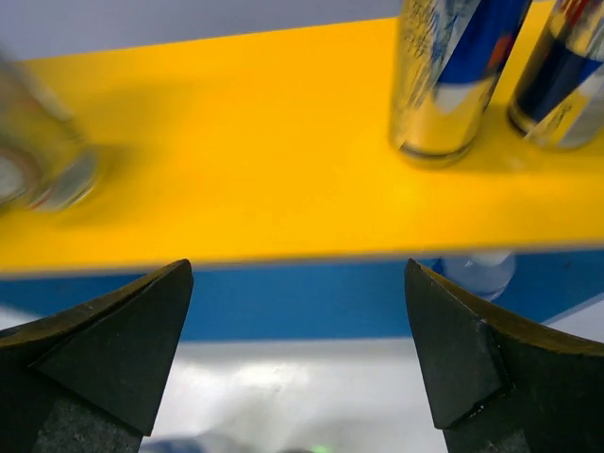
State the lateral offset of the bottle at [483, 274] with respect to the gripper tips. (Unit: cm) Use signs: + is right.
14.0
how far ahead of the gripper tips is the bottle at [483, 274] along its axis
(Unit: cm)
7.4
